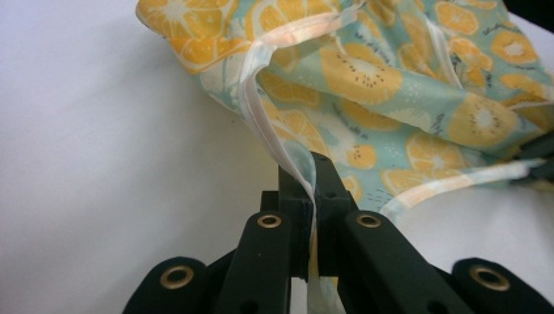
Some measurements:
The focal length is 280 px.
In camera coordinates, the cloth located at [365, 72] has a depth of 16.5 cm.
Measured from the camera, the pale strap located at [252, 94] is 9.7 cm away.
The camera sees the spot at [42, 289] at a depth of 11.5 cm.
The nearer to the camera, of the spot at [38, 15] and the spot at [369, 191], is the spot at [369, 191].
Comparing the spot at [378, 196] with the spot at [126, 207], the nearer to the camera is the spot at [126, 207].
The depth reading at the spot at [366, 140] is 18.5 cm.
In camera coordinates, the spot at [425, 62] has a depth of 21.9 cm.
